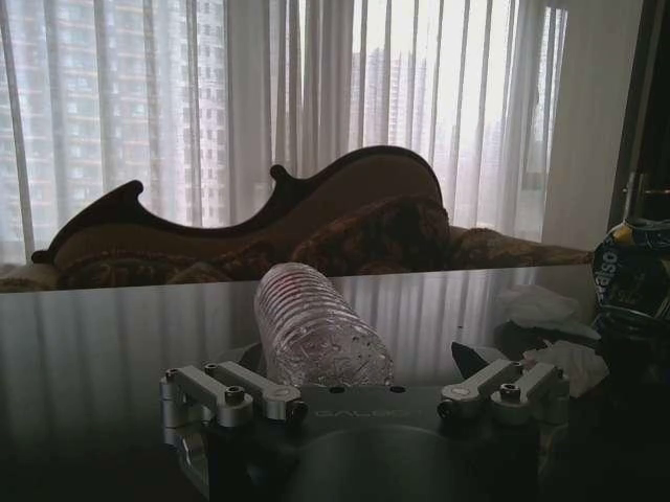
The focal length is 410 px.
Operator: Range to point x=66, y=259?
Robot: Around 144cm
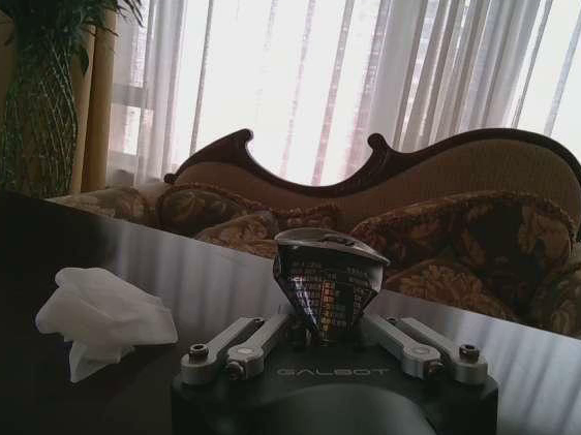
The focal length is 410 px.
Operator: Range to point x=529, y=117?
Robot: Around 198cm
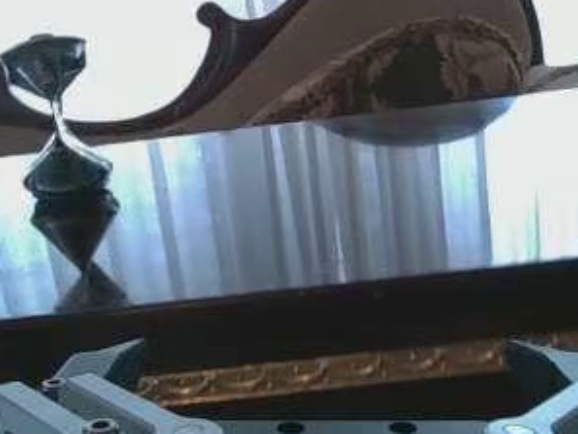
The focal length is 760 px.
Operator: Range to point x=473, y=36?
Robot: Around 163cm
